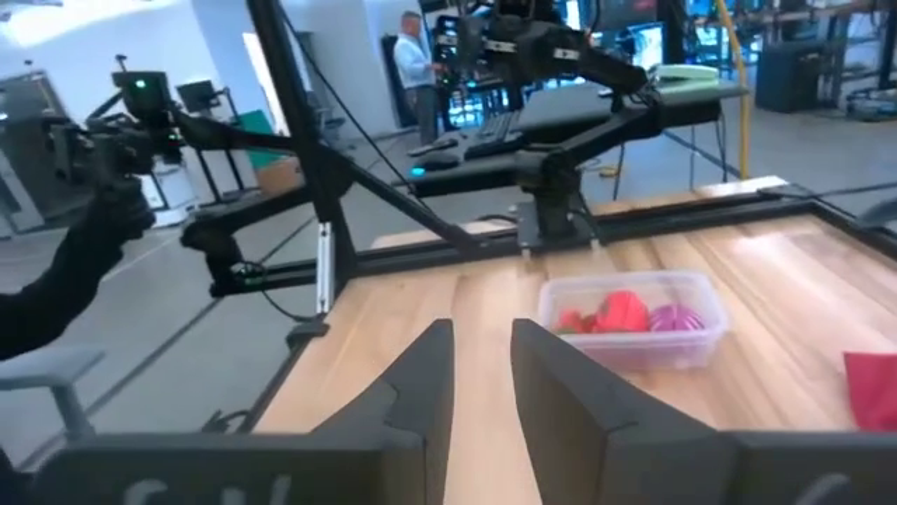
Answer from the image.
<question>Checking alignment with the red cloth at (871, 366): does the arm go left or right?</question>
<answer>right</answer>
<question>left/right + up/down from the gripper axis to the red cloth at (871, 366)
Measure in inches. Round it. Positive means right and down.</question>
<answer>(13, 6)</answer>
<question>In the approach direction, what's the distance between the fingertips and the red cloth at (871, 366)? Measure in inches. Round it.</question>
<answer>8</answer>
